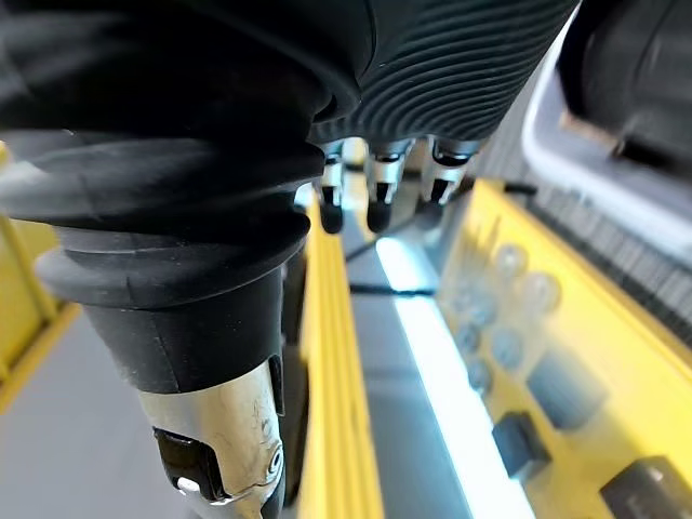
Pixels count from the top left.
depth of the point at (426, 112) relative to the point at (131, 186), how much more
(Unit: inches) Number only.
1.6

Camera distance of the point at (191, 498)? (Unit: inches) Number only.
3.0

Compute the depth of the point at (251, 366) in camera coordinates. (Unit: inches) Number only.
2.8

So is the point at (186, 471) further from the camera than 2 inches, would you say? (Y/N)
Y

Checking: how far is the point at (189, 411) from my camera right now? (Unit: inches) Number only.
2.6

